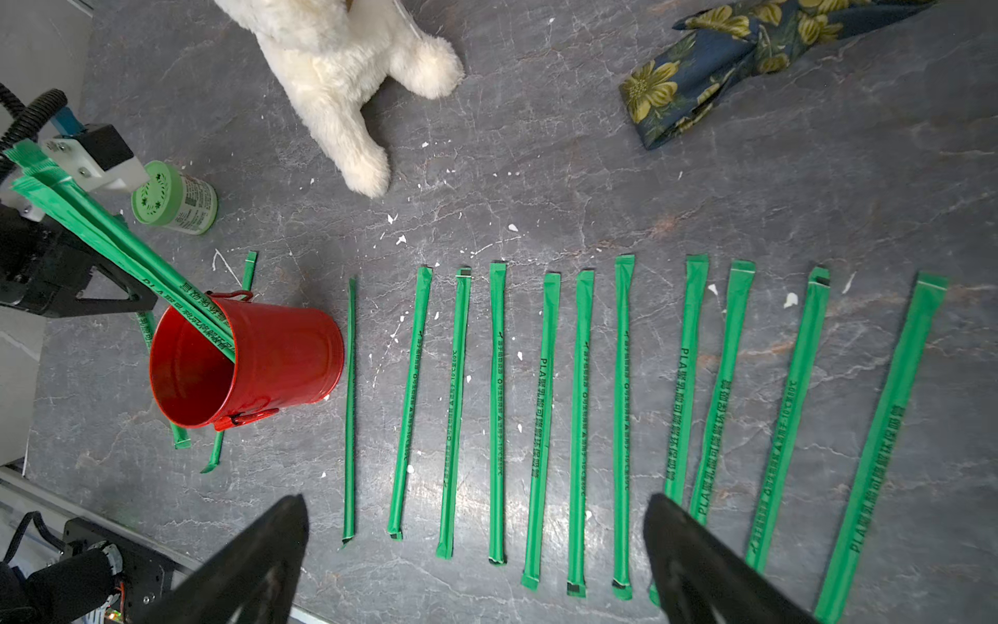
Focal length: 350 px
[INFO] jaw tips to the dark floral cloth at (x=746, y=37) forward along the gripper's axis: 22.2 centimeters
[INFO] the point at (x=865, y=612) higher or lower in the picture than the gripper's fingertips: lower
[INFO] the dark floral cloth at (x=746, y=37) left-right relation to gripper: right
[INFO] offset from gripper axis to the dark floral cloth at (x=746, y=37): right by 17.4 centimeters and up by 13.7 centimeters
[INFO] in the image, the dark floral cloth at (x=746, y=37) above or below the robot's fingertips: above
